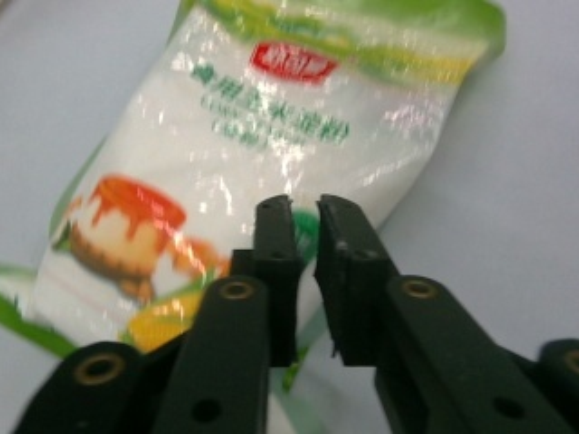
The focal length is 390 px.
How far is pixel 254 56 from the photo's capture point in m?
0.171

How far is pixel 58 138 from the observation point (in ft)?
0.654

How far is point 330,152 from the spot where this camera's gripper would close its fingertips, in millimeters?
56

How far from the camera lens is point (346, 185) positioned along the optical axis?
0.151 m

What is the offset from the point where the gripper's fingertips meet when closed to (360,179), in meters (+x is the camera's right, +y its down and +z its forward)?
(0.021, -0.021, 0.040)

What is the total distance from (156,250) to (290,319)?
83 millimetres

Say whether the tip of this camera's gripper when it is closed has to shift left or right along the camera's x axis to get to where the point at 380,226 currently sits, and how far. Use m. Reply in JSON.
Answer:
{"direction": "right", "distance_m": 0.031}

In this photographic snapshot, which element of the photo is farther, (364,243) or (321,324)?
(321,324)

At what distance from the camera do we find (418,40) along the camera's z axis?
0.541 feet

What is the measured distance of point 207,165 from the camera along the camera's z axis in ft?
0.511

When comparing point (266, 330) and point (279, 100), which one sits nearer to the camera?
point (266, 330)

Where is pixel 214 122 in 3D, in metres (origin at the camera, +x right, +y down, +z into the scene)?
(-0.031, -0.039, 0.163)

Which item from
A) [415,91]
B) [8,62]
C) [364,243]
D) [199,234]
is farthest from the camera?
[8,62]

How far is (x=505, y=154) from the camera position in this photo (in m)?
0.168

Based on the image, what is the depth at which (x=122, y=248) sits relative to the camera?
0.145m

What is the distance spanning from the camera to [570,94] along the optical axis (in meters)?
0.174

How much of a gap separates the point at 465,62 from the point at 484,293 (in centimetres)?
9.4

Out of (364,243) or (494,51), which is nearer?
(364,243)

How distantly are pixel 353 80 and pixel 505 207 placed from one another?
0.265ft

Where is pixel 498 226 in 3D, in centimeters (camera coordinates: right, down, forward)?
(8.3, 0.4, 15.8)

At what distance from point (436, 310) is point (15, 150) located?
8.69 inches

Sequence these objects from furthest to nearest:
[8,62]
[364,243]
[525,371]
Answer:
1. [8,62]
2. [364,243]
3. [525,371]

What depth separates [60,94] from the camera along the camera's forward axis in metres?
0.210

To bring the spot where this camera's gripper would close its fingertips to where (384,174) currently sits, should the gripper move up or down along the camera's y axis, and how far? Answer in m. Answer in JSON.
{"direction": "up", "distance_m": 0.023}

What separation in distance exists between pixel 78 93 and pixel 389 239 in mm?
178

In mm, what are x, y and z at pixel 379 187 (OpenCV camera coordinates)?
(35, -12, 153)

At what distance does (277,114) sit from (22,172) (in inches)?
5.34
